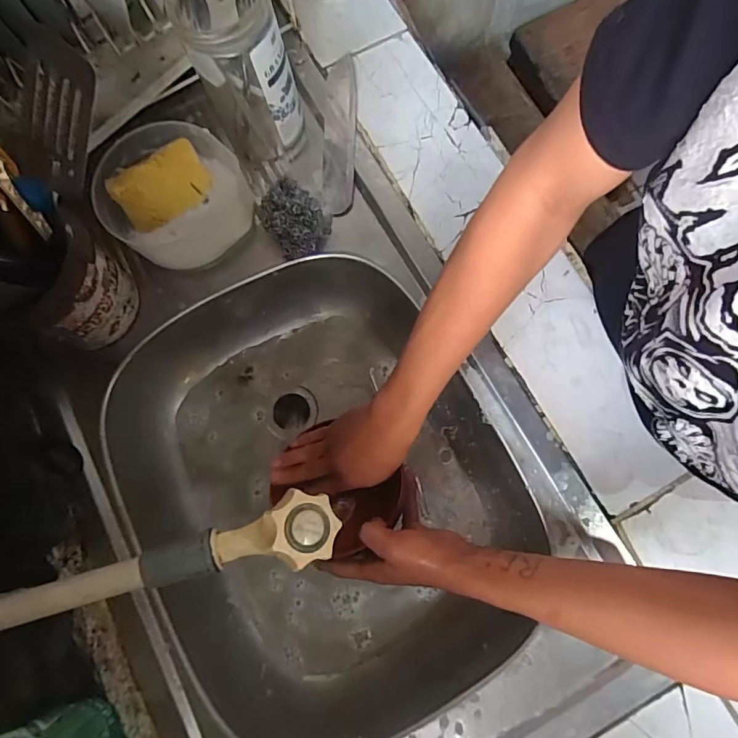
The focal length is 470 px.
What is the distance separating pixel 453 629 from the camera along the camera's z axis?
0.511m

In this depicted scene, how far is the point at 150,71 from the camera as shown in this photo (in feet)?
1.815

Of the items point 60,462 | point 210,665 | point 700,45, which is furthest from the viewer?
point 210,665

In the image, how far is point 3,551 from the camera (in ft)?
1.478

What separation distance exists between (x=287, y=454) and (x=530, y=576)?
0.262 metres

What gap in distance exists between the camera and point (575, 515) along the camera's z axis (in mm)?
452

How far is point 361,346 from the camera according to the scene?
61.1 centimetres

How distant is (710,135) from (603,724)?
0.477 metres

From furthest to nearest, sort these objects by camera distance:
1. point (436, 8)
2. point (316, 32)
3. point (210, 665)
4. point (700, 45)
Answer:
point (436, 8)
point (316, 32)
point (210, 665)
point (700, 45)

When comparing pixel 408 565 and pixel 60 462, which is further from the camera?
pixel 60 462

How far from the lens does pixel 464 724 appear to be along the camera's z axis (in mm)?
423

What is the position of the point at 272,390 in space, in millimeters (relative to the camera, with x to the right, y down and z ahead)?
(-126, 28, 608)

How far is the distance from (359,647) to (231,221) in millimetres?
503

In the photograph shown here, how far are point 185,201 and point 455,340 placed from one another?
35.4 centimetres

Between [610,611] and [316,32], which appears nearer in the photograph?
[610,611]

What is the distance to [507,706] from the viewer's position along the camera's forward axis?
422mm

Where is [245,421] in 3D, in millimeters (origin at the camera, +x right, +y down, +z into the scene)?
(-159, 68, 600)

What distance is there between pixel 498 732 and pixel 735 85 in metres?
0.500

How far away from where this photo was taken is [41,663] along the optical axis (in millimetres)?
432

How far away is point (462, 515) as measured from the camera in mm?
557

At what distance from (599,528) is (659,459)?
3.70 inches

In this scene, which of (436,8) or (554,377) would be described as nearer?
(554,377)

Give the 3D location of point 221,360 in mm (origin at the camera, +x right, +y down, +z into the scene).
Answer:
(-197, -11, 620)
